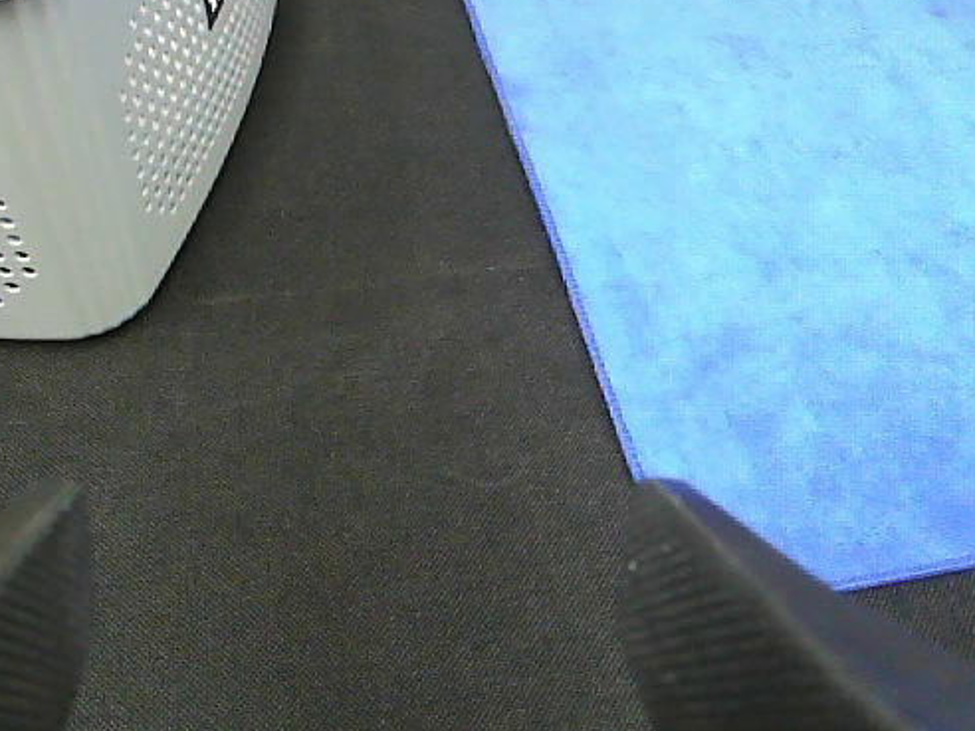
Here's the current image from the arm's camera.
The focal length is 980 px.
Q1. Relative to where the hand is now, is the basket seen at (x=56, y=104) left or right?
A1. Left.

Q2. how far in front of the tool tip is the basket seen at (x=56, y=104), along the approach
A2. 24.8 centimeters.

